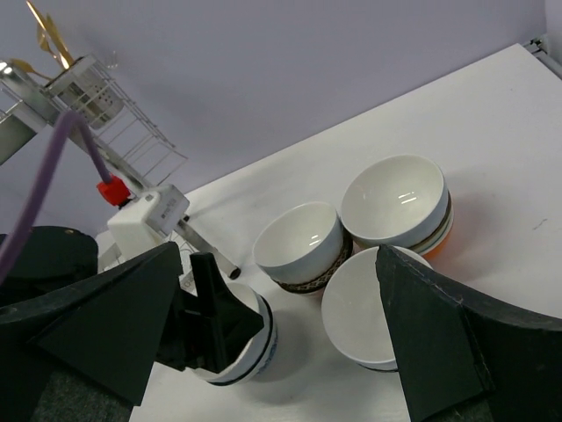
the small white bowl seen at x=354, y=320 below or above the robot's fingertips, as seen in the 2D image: below
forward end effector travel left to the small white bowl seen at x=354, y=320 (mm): 58
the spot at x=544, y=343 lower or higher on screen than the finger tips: lower
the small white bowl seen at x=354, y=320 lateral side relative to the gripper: right
